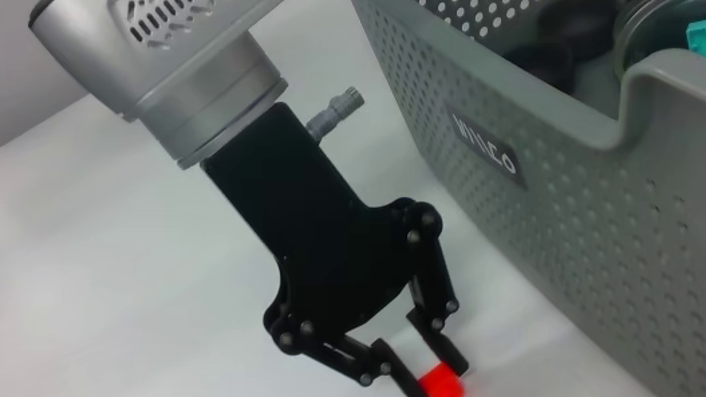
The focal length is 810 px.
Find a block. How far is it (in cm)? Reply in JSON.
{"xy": [449, 394], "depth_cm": 35.6}
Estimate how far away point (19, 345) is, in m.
0.529
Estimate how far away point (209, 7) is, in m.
0.242
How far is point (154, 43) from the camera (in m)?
0.240
